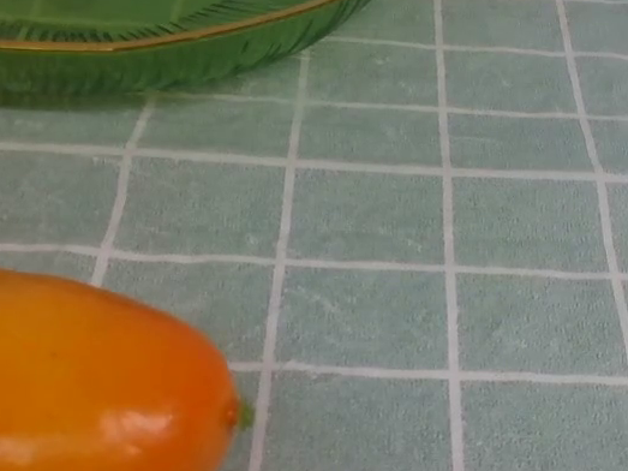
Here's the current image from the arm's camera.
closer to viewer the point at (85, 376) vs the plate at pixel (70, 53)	the point at (85, 376)
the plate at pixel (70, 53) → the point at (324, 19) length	8.1cm
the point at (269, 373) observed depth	27.5cm
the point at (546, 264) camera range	30.4cm
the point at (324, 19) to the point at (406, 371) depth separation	8.0cm
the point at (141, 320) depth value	22.6cm
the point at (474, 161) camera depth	34.0cm
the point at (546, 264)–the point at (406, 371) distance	5.8cm
